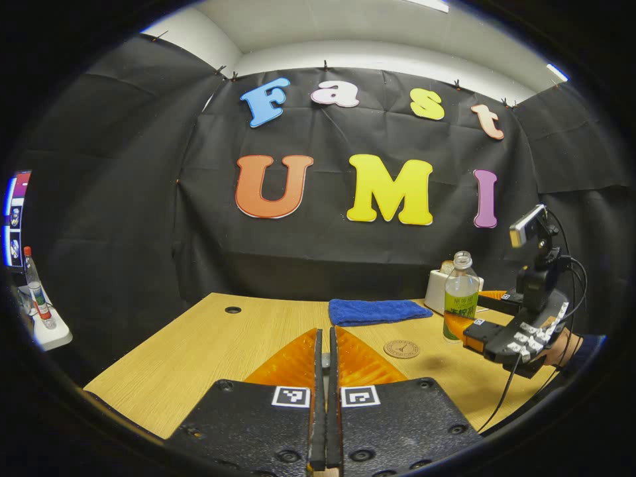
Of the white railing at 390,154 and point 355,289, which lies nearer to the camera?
I can't find the white railing in this picture.
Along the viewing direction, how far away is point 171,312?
about 0.678 m
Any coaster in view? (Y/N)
Y
